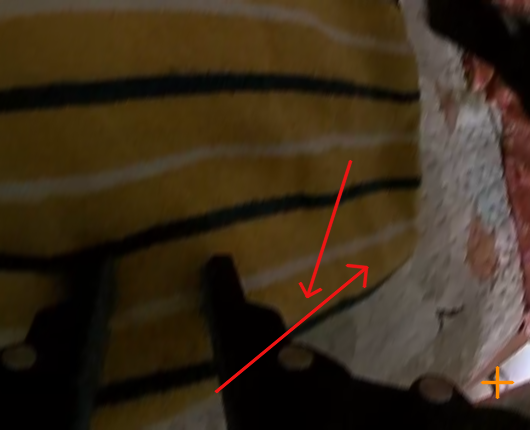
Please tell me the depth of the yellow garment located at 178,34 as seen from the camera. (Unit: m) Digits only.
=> 0.117
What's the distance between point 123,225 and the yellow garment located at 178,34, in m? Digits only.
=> 0.053
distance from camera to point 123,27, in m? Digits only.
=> 0.104
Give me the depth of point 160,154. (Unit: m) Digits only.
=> 0.117
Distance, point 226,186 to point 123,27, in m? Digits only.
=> 0.054
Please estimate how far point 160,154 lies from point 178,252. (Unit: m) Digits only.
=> 0.027
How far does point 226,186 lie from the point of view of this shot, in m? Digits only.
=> 0.135
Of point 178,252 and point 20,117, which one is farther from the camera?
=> point 178,252
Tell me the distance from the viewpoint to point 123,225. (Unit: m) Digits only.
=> 0.112
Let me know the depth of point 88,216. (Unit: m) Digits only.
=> 0.106
